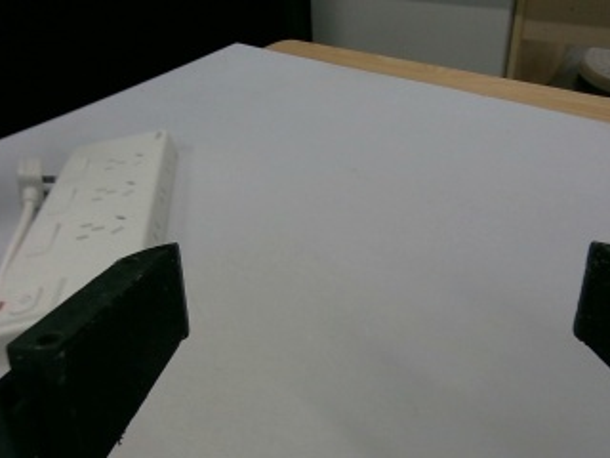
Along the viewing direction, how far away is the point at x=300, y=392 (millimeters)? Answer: 202 mm
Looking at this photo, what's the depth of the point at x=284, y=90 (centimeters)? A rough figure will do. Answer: 49 cm
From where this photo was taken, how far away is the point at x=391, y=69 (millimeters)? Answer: 531 mm
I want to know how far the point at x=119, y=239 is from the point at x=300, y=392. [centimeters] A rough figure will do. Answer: 16 cm
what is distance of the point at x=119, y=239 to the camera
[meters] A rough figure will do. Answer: 0.28 m
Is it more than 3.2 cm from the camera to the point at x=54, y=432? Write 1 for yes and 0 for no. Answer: 1
